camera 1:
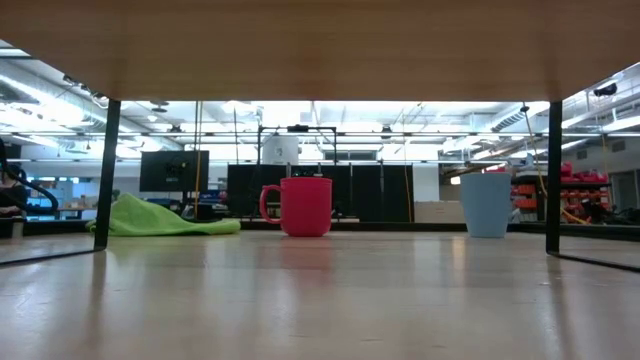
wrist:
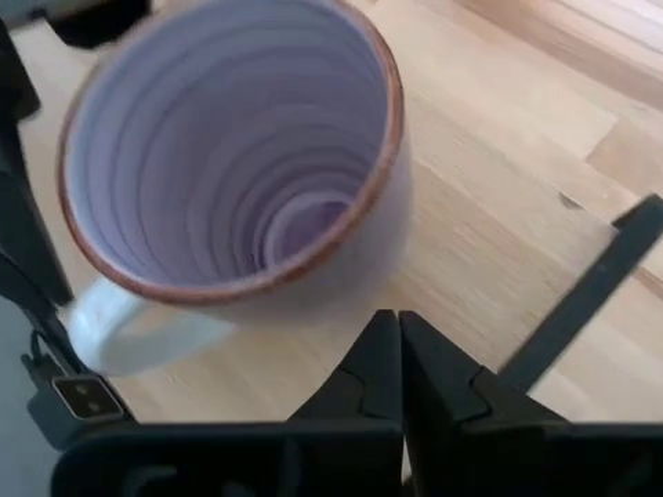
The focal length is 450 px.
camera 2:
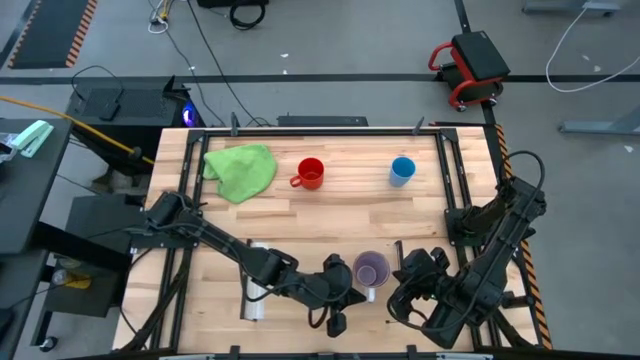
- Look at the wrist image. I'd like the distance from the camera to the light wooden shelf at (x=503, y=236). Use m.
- 0.185 m
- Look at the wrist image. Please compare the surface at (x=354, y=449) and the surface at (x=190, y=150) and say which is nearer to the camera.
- the surface at (x=354, y=449)
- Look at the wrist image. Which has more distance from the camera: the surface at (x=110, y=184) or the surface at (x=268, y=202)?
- the surface at (x=268, y=202)
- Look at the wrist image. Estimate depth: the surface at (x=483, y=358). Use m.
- 0.172 m
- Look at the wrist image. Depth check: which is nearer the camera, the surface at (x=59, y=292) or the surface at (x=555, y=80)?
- the surface at (x=59, y=292)
